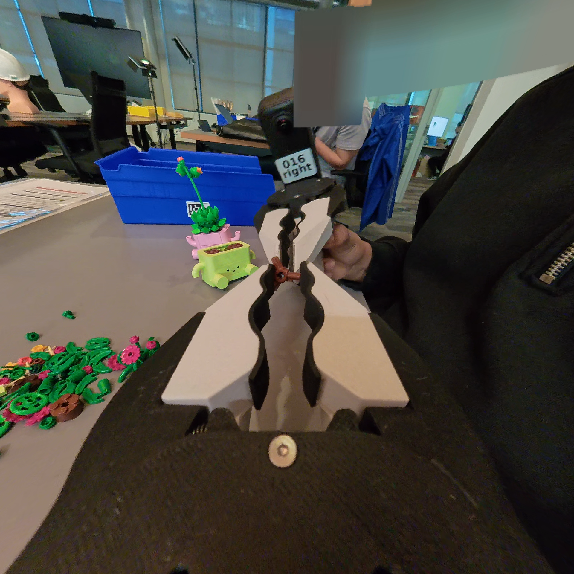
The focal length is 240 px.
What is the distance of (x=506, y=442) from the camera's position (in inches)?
5.69

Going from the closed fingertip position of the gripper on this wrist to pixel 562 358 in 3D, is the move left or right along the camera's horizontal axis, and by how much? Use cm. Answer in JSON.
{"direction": "right", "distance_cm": 16.1}

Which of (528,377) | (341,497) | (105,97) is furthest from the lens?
(105,97)

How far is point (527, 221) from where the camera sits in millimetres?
164

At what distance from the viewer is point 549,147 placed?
0.168 m

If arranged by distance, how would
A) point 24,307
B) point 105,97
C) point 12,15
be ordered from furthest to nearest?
point 12,15
point 105,97
point 24,307

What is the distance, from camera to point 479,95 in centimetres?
225.5

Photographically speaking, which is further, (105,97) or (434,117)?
(434,117)

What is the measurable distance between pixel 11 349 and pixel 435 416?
1.041 ft

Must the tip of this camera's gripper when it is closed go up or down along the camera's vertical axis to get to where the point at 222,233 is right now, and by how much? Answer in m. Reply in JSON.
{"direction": "up", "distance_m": 0.059}

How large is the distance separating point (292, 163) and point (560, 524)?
1.024ft

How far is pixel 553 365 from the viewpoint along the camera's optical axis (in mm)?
142

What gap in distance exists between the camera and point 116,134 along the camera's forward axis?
1.908 metres

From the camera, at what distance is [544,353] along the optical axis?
14.7 centimetres

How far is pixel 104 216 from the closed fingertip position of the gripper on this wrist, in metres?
0.478

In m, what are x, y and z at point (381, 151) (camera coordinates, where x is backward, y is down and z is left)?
(-1.486, -0.836, -0.582)

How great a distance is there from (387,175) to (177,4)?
21.322 ft

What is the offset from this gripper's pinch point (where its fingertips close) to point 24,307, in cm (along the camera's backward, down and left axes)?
(-9.9, 3.6, 27.5)

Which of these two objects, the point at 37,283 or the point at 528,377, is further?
the point at 37,283

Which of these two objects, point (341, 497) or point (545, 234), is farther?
point (545, 234)

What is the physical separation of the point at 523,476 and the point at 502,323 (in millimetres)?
89

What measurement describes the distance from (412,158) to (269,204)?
4132 millimetres

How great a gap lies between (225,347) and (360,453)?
0.048 m

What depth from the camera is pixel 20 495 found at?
0.136 meters

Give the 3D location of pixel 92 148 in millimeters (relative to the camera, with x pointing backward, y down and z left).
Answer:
(-2094, -1207, 1693)

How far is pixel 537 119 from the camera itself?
18.2 centimetres

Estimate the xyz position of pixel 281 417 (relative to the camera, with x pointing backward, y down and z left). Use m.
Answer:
(-0.188, 0.101, 0.005)
